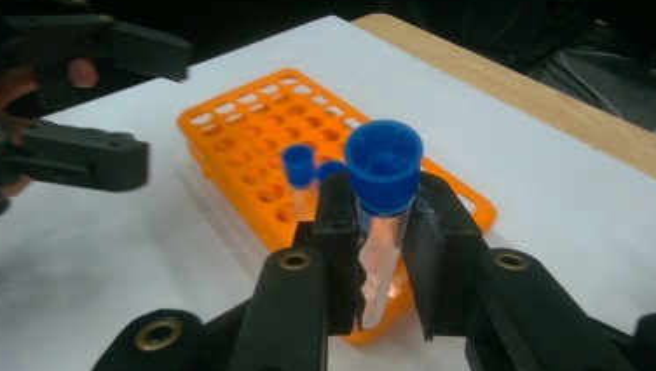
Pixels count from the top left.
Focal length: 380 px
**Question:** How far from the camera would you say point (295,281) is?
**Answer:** 64 mm, roughly.

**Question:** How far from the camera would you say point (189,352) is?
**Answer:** 52 mm, roughly.

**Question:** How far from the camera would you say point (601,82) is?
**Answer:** 1492 mm, roughly.

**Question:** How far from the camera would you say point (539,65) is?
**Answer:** 1586 mm, roughly.

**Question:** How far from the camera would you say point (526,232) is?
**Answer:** 281 mm, roughly.

